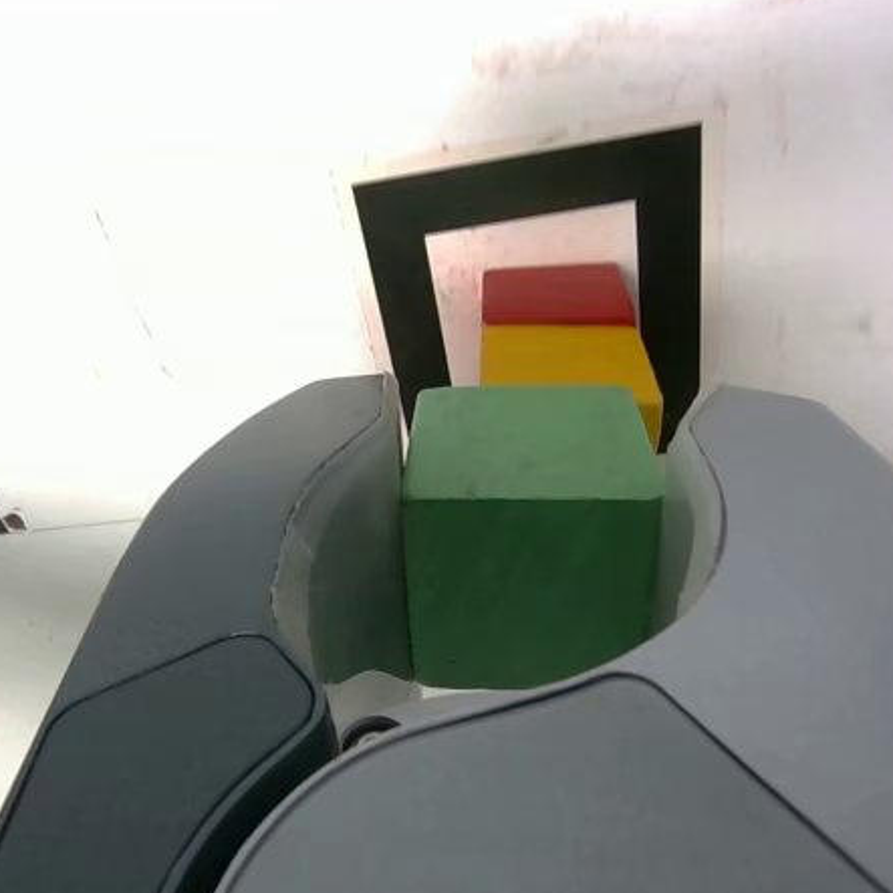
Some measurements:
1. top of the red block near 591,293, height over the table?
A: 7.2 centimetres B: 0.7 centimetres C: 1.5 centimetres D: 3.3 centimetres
D
